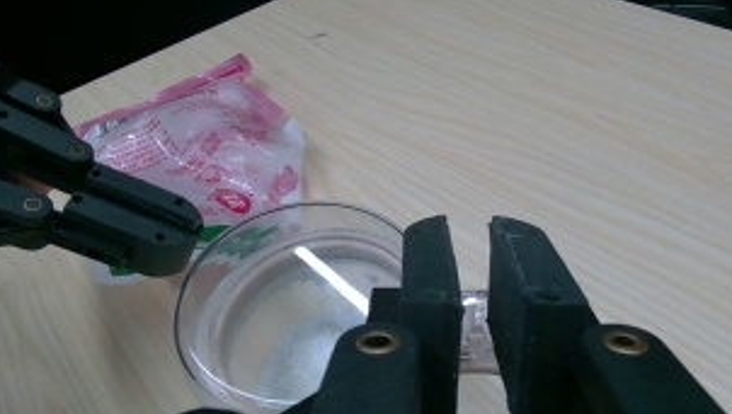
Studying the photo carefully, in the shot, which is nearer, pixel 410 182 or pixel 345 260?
pixel 345 260

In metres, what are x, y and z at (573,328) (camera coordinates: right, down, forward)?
(0.030, 0.017, 0.072)

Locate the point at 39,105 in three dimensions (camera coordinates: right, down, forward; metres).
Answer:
(-0.114, -0.036, 0.199)

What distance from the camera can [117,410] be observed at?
0.263 metres

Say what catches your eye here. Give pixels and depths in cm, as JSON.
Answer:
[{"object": "jar", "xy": [275, 325], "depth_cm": 18.9}]

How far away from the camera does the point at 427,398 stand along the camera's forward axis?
77 millimetres

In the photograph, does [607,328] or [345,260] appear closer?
[607,328]

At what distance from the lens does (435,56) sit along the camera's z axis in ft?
1.485

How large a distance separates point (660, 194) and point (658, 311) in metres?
0.085

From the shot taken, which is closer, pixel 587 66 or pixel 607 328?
pixel 607 328

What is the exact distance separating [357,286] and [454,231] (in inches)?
5.08

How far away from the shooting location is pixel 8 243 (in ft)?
0.628

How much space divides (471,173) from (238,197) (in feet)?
0.476

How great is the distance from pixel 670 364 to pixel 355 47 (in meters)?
0.458

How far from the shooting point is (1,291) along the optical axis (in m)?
0.336

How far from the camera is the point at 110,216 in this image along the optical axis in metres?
0.195

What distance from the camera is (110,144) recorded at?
13.89 inches

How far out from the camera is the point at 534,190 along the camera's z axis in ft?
1.048
